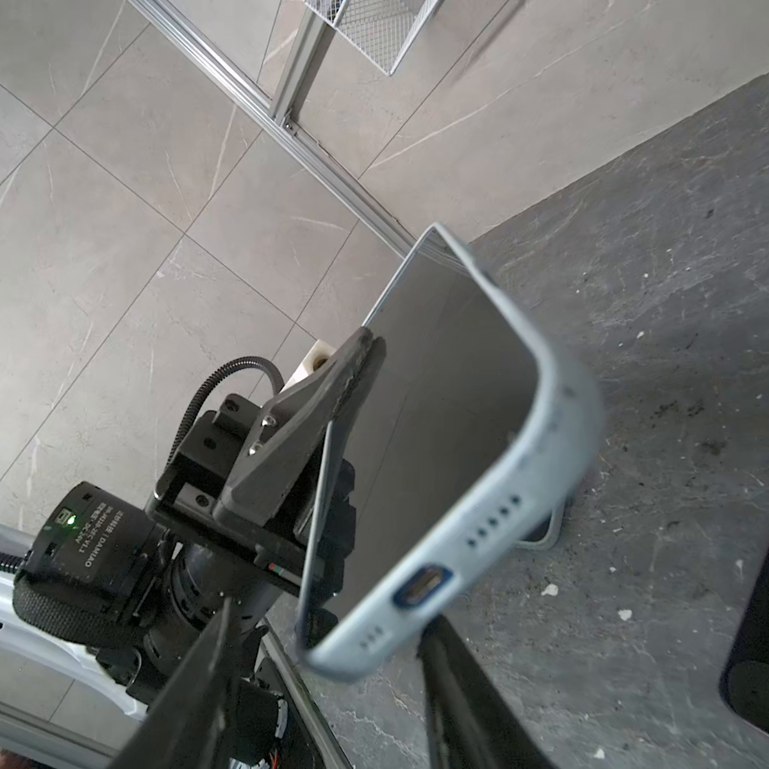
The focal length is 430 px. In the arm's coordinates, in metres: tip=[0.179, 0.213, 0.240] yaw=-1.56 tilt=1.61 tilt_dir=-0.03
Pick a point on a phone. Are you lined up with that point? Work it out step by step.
Phone: pixel (439, 503)
Where the gripper would land, going straight down: (325, 631)
Error right in the picture ≈ 0.044 m
Error up in the picture ≈ -0.013 m (measured parallel to the ground, though from here the point appears above the landing spot)
Picture right, in the arm's axes = (cos(yaw), sin(yaw)) = (cos(-1.56), sin(-1.56)) = (0.011, -1.000)
Picture up, in the arm's axes = (-sin(yaw), cos(yaw)) = (1.000, 0.011)
Move = error right × picture right + error up × picture up = 0.044 × (0.011, -1.000) + (-0.013) × (1.000, 0.011) = (-0.013, -0.044) m
New position = tip + move = (0.179, 0.213) + (-0.013, -0.044) = (0.166, 0.169) m
Length of the move = √((-0.013)² + (-0.044)²) = 0.046 m
Lined up (within 0.02 m)? 0.046 ≥ 0.02, so no
